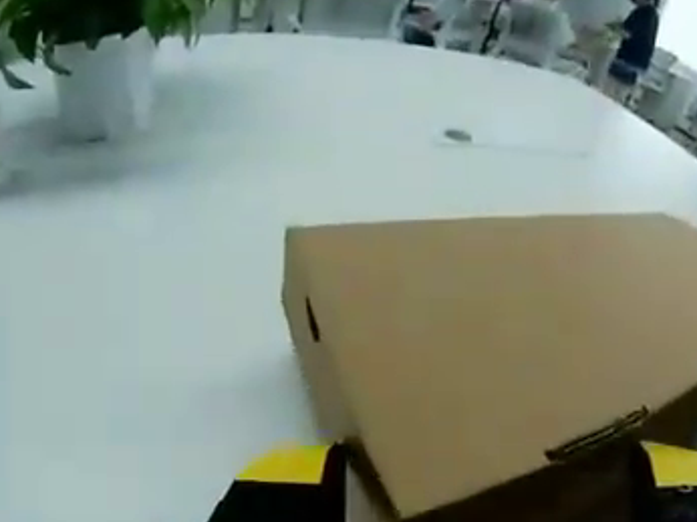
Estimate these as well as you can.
what is distance between the point at (695, 456) and the point at (526, 9)
In centimetres, please.
I'd say 340.7 centimetres.
Which is nearer to us in this shot, the point at (440, 180) or the point at (526, 150)?
It's the point at (440, 180).
distance camera the point at (695, 456)
In centimetres, please.
Depth: 7.3 centimetres.
Please identify which of the point at (353, 337) and the point at (526, 9) is nearest the camera.
Should be the point at (353, 337).
How far is the point at (683, 69) from me, looking through this camera? In centimetres, please.
353.4 centimetres, roughly.
Q: distance between the point at (440, 180) and the point at (353, 337)? In centimetres, please.
I get 34.7 centimetres.
what depth is the point at (206, 369) at
In centimetres, please.
Close to 24.7 centimetres.
